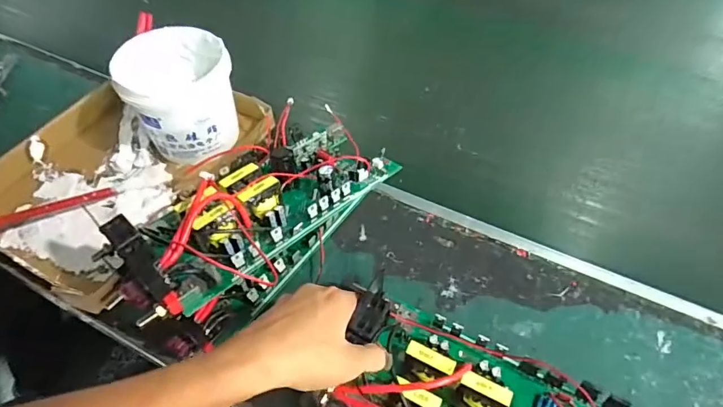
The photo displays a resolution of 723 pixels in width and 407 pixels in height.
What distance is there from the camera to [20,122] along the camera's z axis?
0.627 m

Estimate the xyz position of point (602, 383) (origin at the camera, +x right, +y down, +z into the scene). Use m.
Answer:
(0.218, 0.162, 0.405)

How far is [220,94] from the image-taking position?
521 millimetres

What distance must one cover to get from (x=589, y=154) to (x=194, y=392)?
1.599m

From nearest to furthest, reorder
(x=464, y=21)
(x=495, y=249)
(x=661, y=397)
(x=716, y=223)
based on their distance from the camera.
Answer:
(x=661, y=397) < (x=495, y=249) < (x=464, y=21) < (x=716, y=223)

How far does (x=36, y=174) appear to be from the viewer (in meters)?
0.547

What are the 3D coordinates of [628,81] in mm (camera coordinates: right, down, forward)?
(818, -373, 1375)

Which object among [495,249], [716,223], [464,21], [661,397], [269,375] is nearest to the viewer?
[269,375]

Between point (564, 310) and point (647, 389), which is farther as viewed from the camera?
point (564, 310)

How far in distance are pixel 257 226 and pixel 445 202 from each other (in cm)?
58.2

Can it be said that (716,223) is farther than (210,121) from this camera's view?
Yes

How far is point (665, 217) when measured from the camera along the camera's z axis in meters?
1.778

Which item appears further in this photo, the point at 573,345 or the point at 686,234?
the point at 686,234

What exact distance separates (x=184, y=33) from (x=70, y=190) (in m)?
0.230

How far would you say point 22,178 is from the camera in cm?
54.4

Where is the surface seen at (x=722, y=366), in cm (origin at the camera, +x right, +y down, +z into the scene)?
(33.0, 14.8, 41.0)

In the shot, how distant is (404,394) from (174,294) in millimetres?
200

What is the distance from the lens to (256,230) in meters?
0.422

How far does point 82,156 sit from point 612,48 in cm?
137.3

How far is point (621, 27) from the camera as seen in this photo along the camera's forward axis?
1237mm

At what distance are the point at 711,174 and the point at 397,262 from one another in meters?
1.600

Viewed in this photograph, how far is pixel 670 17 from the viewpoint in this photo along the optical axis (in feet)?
3.771

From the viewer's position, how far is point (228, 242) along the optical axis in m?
0.396
